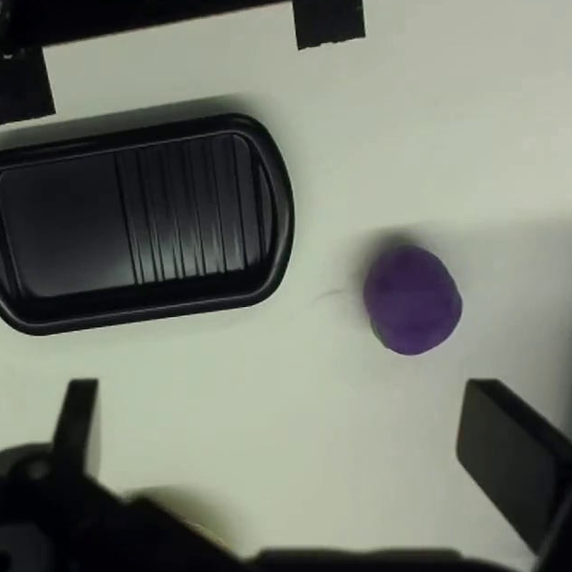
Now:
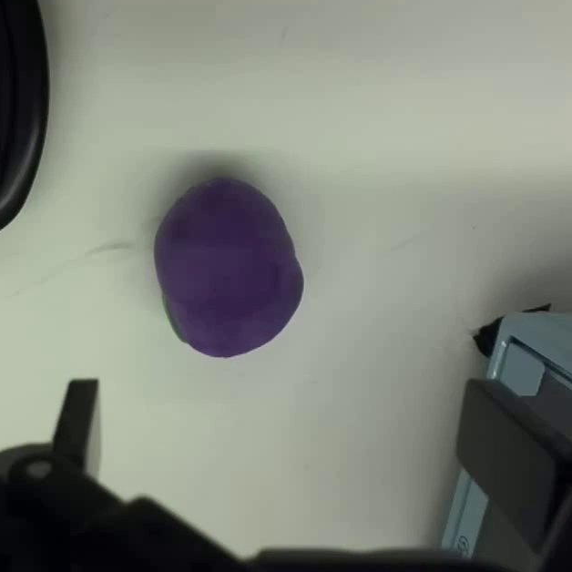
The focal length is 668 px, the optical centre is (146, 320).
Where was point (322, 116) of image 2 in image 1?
[463, 194]
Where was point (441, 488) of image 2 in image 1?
[568, 419]
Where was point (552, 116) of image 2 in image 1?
out of view
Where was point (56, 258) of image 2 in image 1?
[296, 305]
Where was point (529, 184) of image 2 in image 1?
out of view
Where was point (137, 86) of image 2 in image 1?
[342, 196]
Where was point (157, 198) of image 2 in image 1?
[358, 260]
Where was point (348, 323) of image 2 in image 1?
[492, 319]
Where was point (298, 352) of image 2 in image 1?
[459, 342]
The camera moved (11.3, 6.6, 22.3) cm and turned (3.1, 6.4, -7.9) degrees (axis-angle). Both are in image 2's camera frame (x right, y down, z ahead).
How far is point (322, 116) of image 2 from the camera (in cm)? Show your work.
Same point in image 1: (463, 194)
Lens distortion: small
With the camera's turn undone = (463, 194) rotated by (-3.1, -6.4, 7.9) degrees = (385, 273)
Disparity in y = 273 − 116 = 157 px
Pixels from centre = 273 − 320 = -47 px
Depth = (focal length × move down − pixels from centre × move ahead) ÷ disparity = (668 × 6.6 − (-47) × 22.3) ÷ 157 = (4408.8 − (-1048.1)) ÷ 157 = 5456.9 ÷ 157 = 34.8 cm
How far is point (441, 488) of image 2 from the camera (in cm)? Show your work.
Same point in image 1: (568, 419)
Lens distortion: small
With the camera's turn undone = (568, 419) rotated by (-3.1, -6.4, 7.9) degrees = (456, 499)
Disparity in x = 456 − 441 = 15 px
Pixels from centre = 456 − 146 = 310 px
Depth = (focal length × move right − pixels from centre × move ahead) ÷ disparity = (668 × 11.3 − 310 × 22.3) ÷ 15 = (7548.4 − 6913) ÷ 15 = 635.4 ÷ 15 = 42.4 cm
